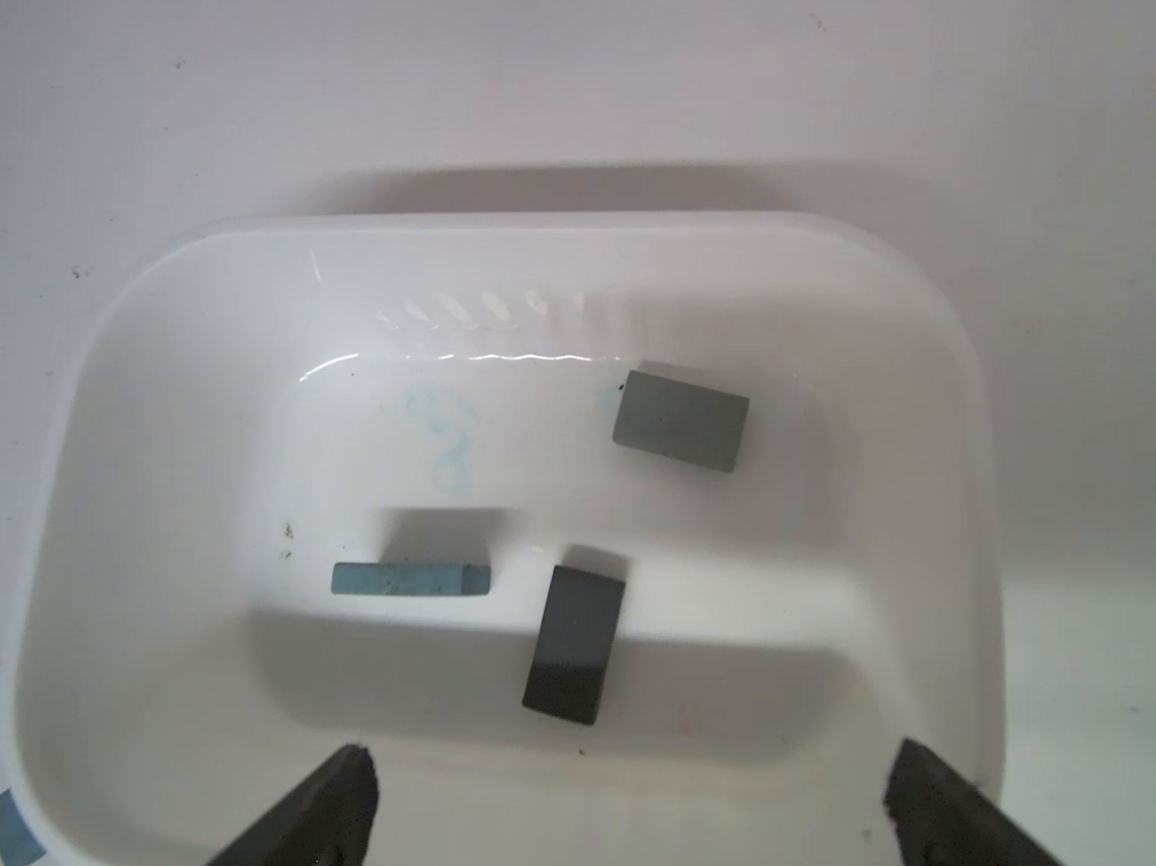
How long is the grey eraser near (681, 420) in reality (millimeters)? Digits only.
45

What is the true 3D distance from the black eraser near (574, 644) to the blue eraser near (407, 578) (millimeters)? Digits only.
57

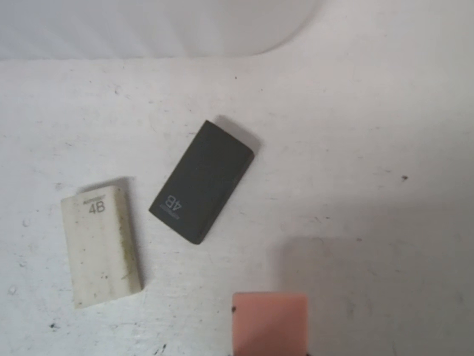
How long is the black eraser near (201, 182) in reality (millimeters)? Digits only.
45

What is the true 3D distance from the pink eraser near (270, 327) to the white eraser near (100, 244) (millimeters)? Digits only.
81

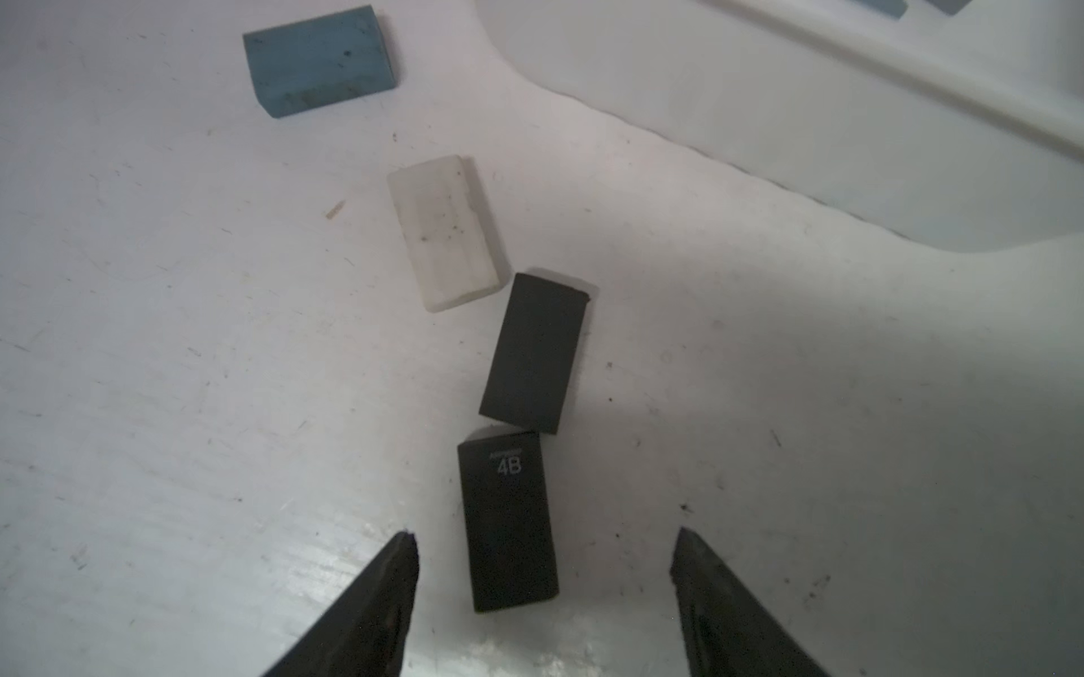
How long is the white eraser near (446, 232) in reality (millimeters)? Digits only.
46

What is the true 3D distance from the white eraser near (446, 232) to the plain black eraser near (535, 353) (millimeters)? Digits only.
47

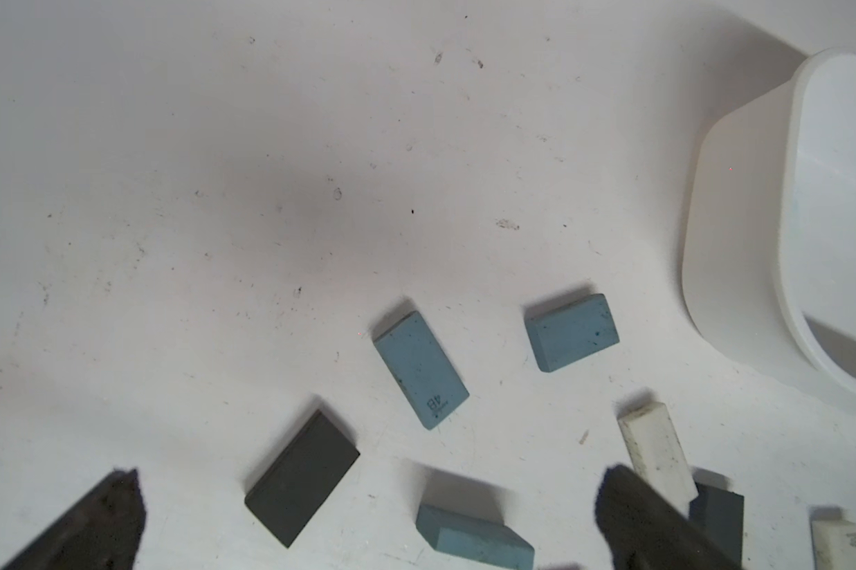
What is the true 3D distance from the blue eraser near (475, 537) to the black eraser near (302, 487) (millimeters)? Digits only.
74

